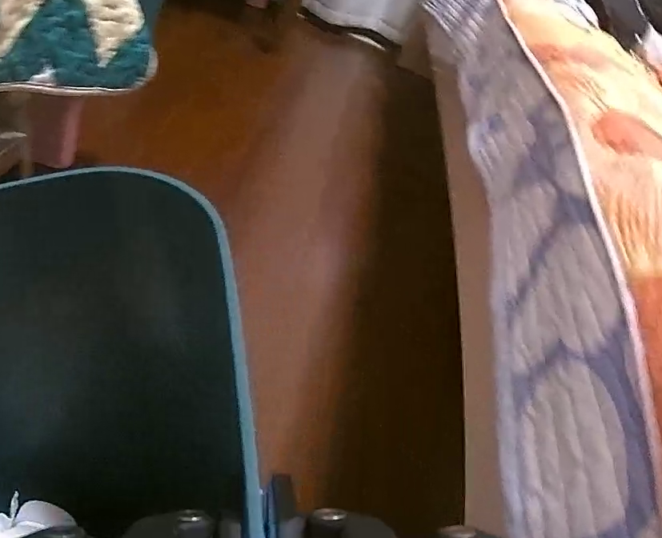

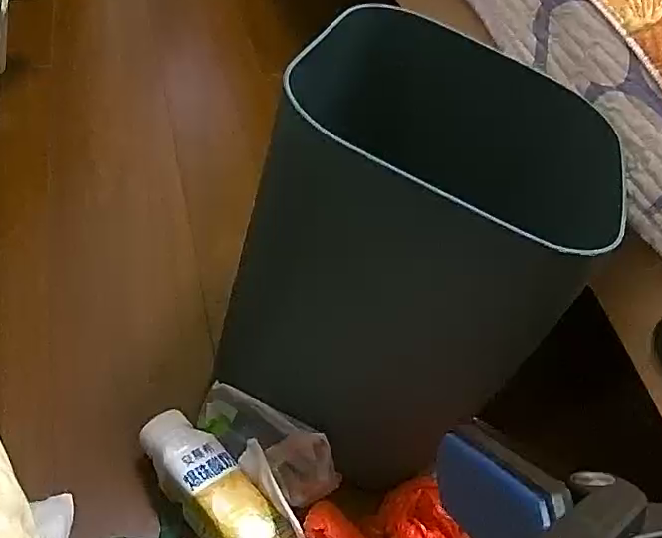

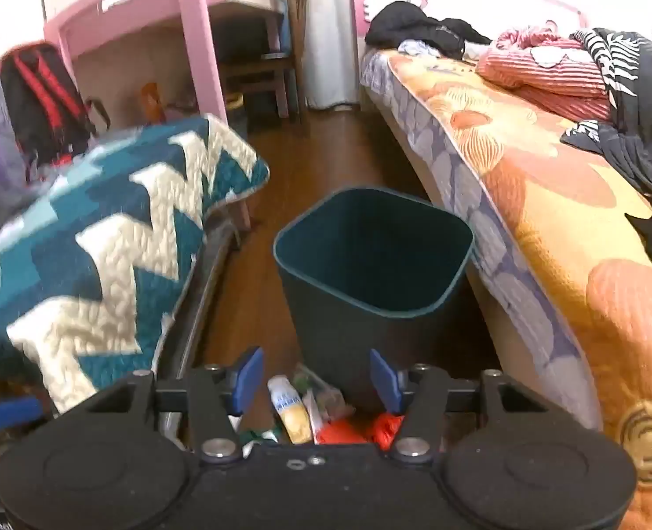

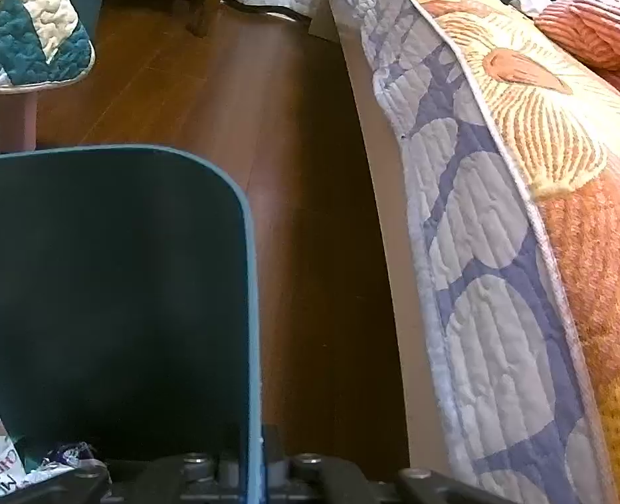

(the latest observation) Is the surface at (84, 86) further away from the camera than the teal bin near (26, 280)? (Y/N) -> Y
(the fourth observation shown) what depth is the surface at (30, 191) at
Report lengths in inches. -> approx. 7.2 inches
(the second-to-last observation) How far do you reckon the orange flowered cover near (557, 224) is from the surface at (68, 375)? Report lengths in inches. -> approx. 19.1 inches
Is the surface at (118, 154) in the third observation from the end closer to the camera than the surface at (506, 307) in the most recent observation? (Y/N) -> N
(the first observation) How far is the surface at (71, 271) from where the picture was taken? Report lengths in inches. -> approx. 8.1 inches
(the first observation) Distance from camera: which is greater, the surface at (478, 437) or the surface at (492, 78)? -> the surface at (492, 78)
